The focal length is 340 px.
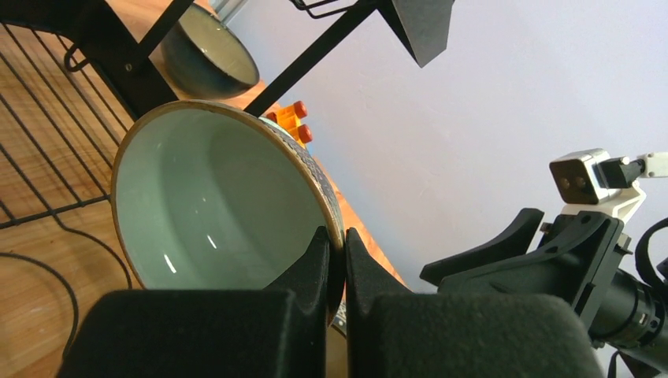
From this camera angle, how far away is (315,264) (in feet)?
0.324

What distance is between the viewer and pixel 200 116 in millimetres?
137

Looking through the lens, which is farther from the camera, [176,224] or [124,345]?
[176,224]

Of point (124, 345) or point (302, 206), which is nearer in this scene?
point (124, 345)

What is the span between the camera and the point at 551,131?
22.45 inches

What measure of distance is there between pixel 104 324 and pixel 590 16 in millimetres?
702

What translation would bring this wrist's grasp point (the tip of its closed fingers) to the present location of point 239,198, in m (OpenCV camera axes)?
(-0.050, -0.016, 0.023)

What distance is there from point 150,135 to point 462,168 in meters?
0.567

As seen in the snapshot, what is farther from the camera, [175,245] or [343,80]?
[343,80]

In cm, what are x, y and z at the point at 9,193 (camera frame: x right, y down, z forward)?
(-19.8, 0.1, 20.2)

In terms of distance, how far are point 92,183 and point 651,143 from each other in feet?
2.413

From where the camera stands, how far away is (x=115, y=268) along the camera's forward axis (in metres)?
0.228

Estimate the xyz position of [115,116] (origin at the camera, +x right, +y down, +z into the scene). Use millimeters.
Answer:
(-200, -67, 300)

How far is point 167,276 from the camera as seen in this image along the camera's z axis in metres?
0.179

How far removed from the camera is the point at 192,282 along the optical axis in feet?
0.600

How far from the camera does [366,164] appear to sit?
667 millimetres

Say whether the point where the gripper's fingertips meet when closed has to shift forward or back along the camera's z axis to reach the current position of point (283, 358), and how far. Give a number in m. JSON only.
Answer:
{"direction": "back", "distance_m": 0.113}

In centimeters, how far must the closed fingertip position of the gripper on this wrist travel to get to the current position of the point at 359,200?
53.6

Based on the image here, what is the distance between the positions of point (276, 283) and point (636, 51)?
26.72 inches

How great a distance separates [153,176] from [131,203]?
0.017 m

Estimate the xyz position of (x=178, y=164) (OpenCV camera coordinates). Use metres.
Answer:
(-0.078, -0.013, 0.163)

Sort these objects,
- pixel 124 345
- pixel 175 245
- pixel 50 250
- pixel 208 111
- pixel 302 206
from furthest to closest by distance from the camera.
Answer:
pixel 50 250 > pixel 175 245 > pixel 302 206 > pixel 208 111 > pixel 124 345

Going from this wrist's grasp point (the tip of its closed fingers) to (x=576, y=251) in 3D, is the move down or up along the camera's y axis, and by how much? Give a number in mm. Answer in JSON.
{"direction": "down", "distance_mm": 22}

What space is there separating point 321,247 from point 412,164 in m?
0.554

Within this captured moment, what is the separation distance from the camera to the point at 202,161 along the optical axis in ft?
0.535

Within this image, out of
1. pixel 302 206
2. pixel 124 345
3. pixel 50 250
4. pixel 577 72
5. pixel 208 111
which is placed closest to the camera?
pixel 124 345

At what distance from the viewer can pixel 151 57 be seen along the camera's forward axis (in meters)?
0.393
